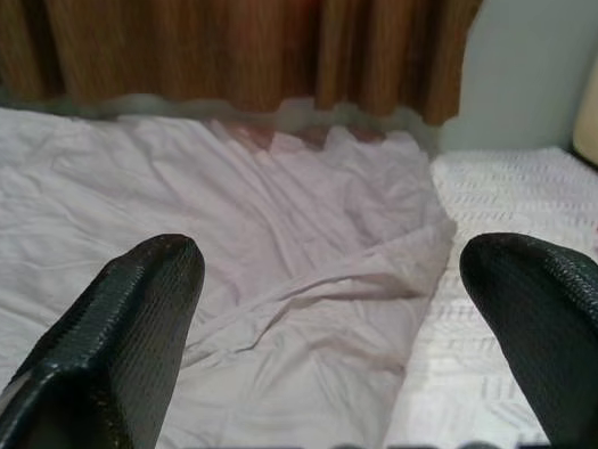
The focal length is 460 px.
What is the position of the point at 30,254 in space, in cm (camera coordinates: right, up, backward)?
(-37.3, -4.2, -64.8)

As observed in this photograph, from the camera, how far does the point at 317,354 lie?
17.83 inches

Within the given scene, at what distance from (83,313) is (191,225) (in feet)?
2.292

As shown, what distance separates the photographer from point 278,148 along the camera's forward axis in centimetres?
104.8

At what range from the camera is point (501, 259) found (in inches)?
3.53

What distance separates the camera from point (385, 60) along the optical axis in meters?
0.985

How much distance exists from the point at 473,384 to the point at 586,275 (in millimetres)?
495

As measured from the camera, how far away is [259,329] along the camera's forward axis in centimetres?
48.0

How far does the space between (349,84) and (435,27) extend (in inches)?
8.73

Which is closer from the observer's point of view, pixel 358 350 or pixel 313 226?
pixel 358 350

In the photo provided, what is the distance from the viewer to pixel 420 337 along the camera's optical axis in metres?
0.574

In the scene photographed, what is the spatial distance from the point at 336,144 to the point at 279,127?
6.17 inches

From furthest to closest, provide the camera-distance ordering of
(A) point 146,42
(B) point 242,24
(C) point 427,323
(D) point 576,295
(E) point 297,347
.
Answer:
(A) point 146,42, (B) point 242,24, (C) point 427,323, (E) point 297,347, (D) point 576,295

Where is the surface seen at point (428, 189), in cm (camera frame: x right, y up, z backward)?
(25.9, 6.9, -90.9)

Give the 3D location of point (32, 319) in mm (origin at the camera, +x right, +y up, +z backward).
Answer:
(-307, -110, -539)

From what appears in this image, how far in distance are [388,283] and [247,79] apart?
58.7 centimetres

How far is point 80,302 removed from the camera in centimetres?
7.1

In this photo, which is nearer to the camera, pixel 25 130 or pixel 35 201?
pixel 35 201

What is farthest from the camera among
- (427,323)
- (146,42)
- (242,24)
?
(146,42)

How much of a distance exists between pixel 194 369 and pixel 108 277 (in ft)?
1.275

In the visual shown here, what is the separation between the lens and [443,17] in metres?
0.963

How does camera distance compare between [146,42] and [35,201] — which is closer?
[35,201]

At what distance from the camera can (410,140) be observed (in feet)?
3.568
